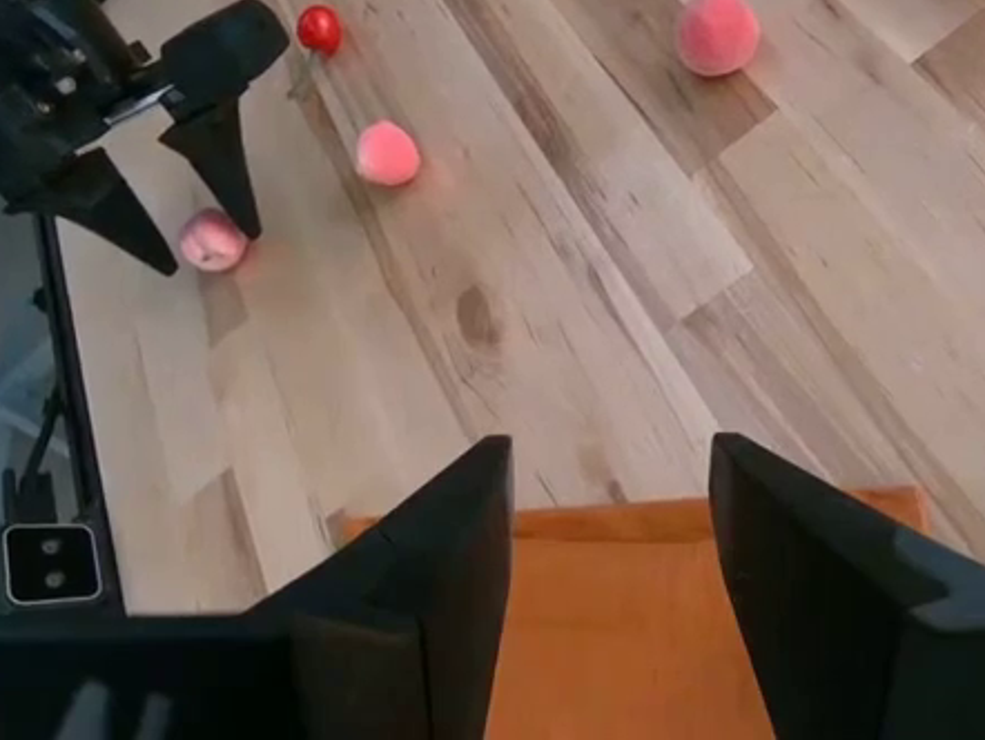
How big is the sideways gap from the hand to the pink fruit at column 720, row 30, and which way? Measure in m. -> It comes to 0.054 m right.
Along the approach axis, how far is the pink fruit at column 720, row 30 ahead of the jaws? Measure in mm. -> 213 mm ahead.
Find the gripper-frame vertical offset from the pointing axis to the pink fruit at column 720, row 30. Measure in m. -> Go 0.070 m up.
